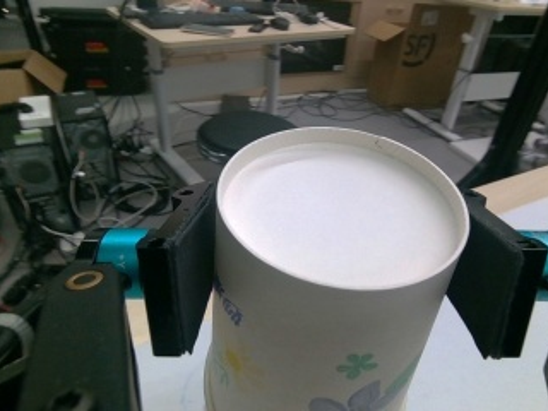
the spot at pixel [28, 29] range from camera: 2.2 m
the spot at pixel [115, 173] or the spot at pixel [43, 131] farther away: the spot at pixel [115, 173]
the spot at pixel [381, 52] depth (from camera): 2.5 m
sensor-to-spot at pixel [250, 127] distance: 1.2 m
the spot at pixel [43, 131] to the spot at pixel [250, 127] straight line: 0.7 m
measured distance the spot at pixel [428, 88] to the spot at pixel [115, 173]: 2.1 m
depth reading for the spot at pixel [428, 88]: 2.5 m
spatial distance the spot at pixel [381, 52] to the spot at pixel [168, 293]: 2.7 m
